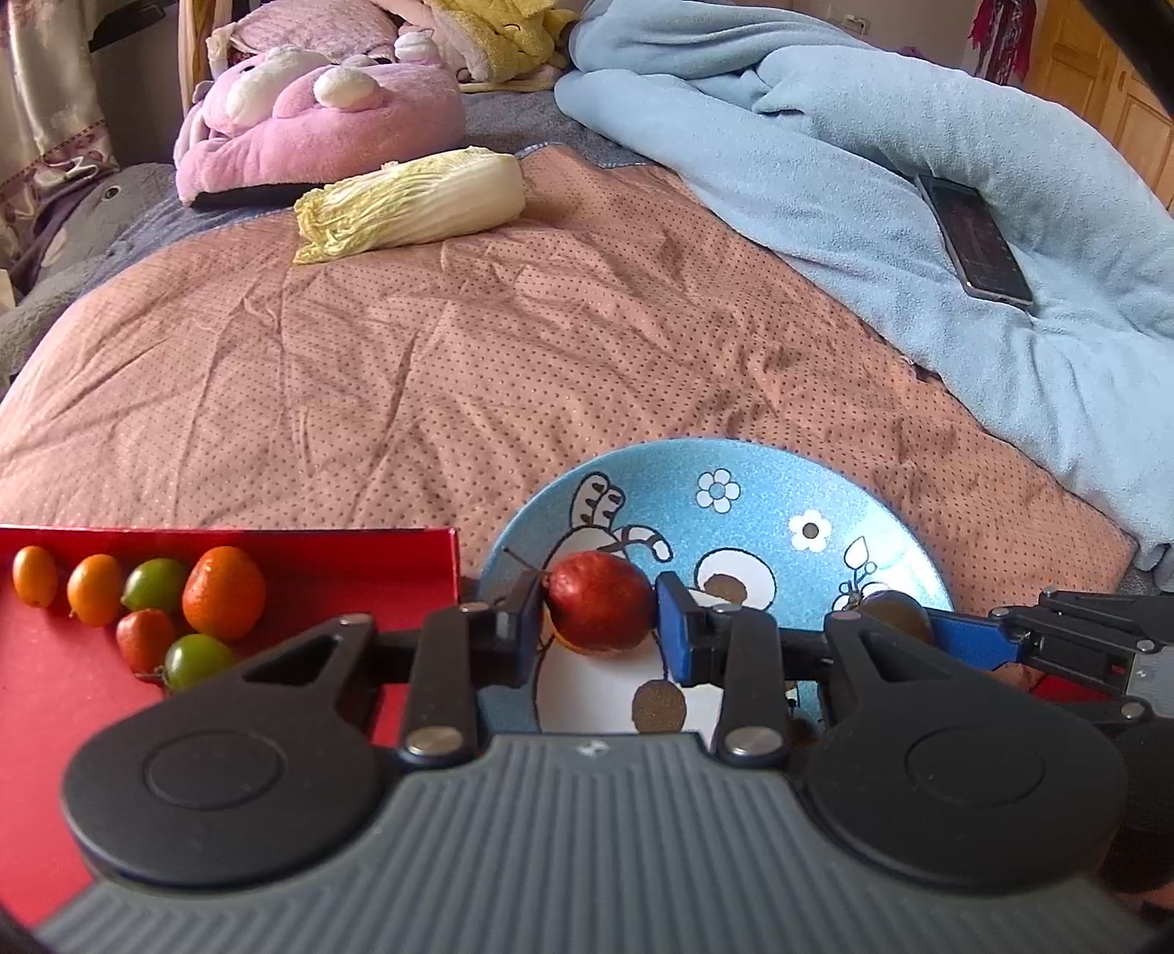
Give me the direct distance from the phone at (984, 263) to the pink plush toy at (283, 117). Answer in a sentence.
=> A straight line from the phone at (984, 263) to the pink plush toy at (283, 117) would be 27.7 inches long.
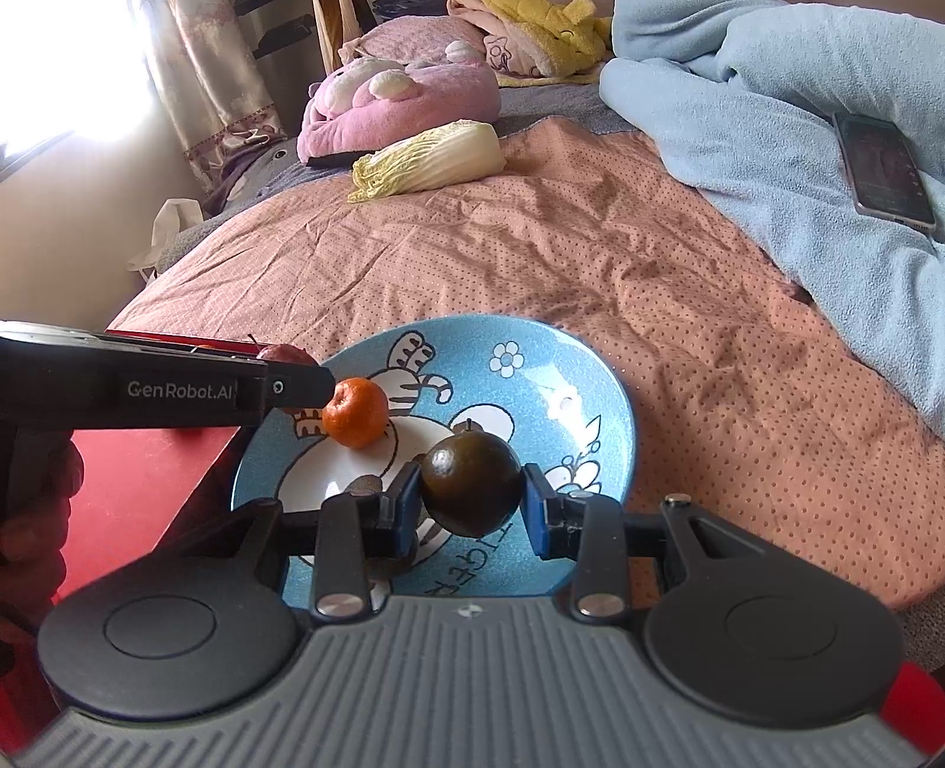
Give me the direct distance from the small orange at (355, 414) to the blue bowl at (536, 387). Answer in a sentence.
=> A straight line from the small orange at (355, 414) to the blue bowl at (536, 387) would be 4.0 inches long.
